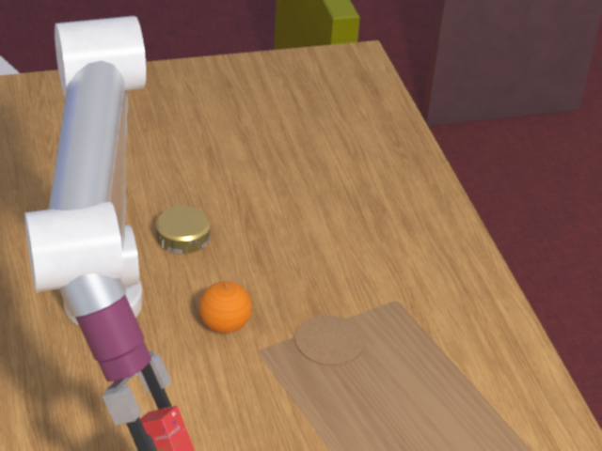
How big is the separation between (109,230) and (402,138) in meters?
0.988

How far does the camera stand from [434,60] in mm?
3633

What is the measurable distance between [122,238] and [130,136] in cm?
47.7

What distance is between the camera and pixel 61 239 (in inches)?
55.38

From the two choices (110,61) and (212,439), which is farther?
(212,439)

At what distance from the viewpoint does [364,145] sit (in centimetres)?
229.4

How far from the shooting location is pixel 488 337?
194.0cm

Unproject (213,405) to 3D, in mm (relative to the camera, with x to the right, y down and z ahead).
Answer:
(-121, 248, 1806)

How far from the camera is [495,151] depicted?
3.692 m

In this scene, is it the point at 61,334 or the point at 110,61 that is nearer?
the point at 110,61

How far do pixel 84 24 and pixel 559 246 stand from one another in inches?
81.91

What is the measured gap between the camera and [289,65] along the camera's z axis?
2476mm

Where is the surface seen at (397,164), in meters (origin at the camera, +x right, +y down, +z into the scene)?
(0.166, -0.104, 2.255)

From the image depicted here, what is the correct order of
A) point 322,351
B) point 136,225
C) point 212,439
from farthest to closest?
1. point 136,225
2. point 322,351
3. point 212,439

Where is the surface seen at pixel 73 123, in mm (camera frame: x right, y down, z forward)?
(-258, -116, 1492)

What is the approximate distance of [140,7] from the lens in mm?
4182

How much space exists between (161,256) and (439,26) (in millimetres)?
1734

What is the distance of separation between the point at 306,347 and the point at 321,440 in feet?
0.565

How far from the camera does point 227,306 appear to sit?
1870mm

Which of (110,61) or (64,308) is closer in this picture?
(110,61)

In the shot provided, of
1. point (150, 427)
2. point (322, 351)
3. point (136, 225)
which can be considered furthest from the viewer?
point (136, 225)

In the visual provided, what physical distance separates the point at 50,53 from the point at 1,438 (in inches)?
93.50

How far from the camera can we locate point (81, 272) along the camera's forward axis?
1.421 metres
